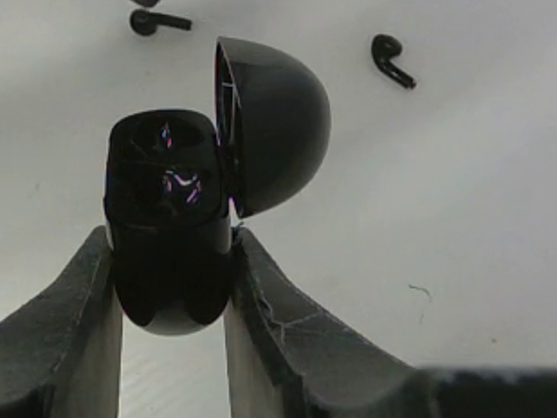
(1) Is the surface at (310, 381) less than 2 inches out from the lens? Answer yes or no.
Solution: No.
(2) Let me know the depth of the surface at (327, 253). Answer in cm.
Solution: 31.4 centimeters.
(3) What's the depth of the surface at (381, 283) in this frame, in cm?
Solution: 30.9 centimeters.
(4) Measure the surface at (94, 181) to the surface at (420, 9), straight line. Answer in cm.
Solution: 19.2 centimeters.
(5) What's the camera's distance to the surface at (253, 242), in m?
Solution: 0.136 meters.
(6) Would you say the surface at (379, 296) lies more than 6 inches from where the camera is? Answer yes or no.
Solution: Yes.
